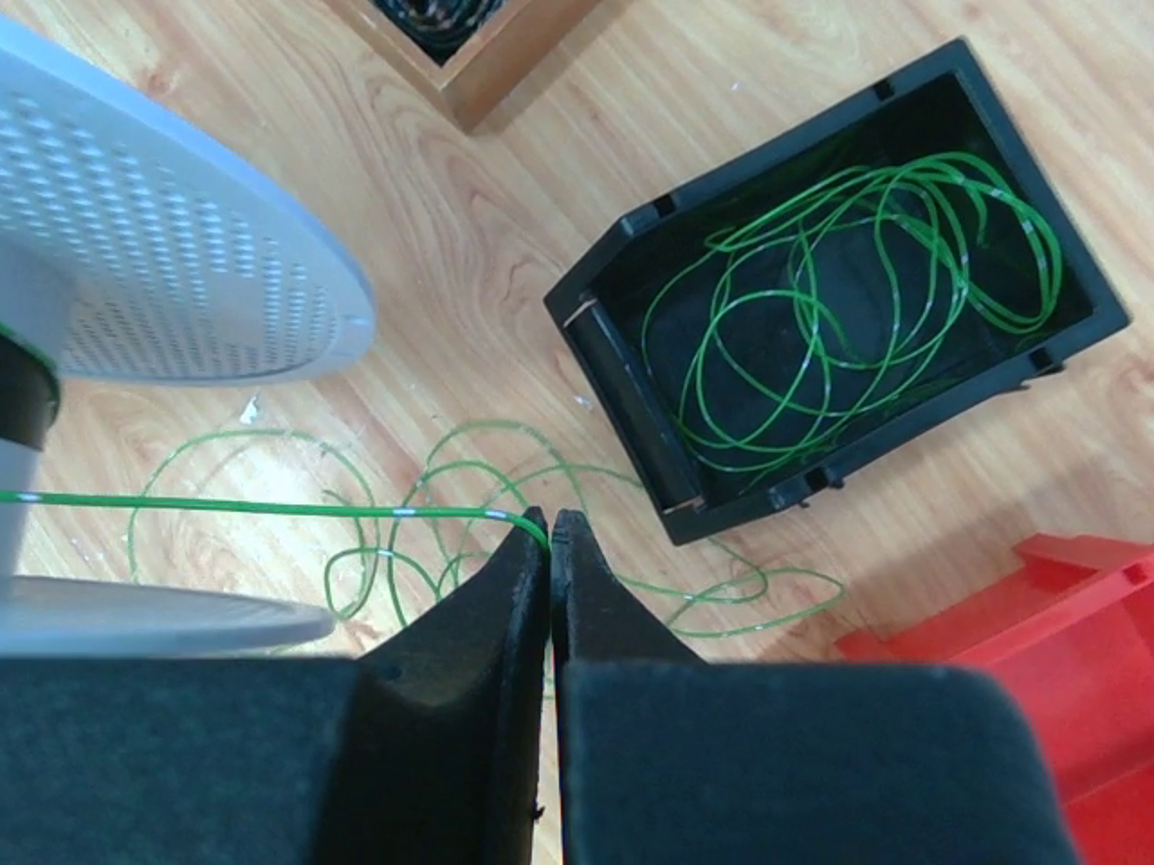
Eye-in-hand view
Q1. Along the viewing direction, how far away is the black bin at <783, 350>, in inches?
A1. 13.8in

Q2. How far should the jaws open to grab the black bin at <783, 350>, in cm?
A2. 11.7cm

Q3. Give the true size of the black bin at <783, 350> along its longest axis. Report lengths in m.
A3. 0.182m

